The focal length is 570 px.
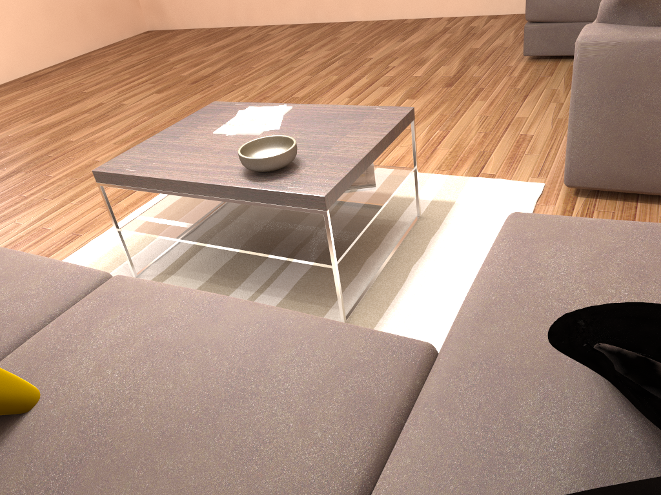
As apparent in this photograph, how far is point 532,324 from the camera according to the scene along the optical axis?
3.99 ft

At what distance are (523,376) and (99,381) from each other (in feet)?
2.90

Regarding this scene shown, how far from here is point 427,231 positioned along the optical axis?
267 cm

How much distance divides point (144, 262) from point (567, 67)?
3.53 meters

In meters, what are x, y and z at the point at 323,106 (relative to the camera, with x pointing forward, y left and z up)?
(2.69, 0.03, 0.67)

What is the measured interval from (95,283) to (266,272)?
38.8 inches

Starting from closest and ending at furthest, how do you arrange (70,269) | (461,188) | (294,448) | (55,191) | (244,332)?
(294,448), (244,332), (70,269), (461,188), (55,191)

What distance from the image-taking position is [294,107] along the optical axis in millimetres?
2726

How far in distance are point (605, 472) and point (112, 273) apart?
2373 mm

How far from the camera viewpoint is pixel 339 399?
1125mm

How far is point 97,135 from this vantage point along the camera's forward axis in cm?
464

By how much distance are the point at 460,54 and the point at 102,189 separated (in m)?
3.80

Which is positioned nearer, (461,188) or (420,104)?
(461,188)

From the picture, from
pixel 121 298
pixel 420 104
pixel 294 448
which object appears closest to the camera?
pixel 294 448

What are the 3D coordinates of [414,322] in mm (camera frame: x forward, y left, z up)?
(2135, -314, -280)

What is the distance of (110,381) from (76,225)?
90.3 inches

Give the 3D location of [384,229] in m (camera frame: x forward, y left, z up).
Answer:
(2.73, -0.26, 0.08)

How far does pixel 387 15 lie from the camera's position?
690 centimetres

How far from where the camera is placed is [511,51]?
5.03 meters

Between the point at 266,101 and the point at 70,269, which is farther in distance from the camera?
the point at 266,101

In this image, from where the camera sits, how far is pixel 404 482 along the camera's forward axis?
954mm

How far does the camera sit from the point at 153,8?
845 centimetres

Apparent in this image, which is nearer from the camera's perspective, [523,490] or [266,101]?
[523,490]
